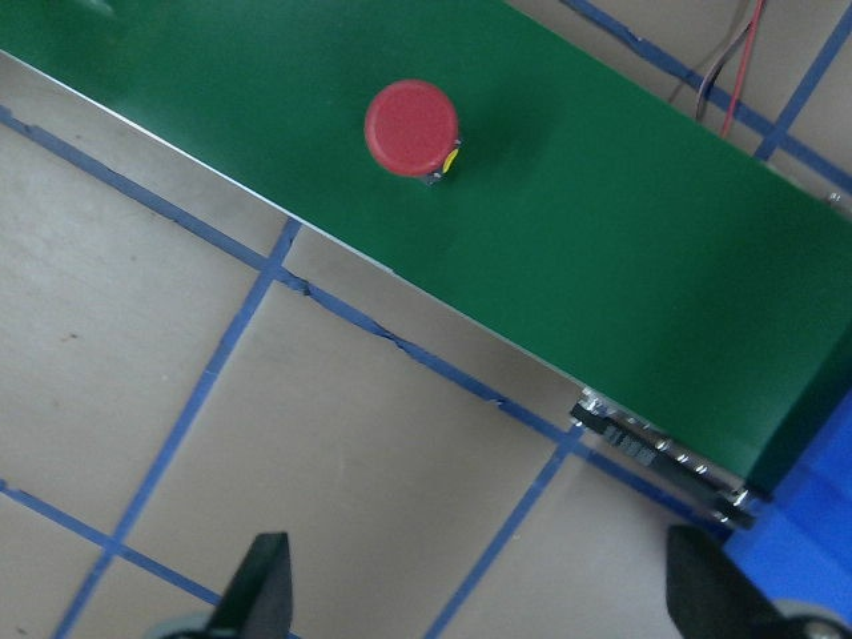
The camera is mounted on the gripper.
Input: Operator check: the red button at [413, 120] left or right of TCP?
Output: left
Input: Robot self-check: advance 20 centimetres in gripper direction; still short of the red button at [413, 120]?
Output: no
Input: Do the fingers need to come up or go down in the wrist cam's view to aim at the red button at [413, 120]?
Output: up
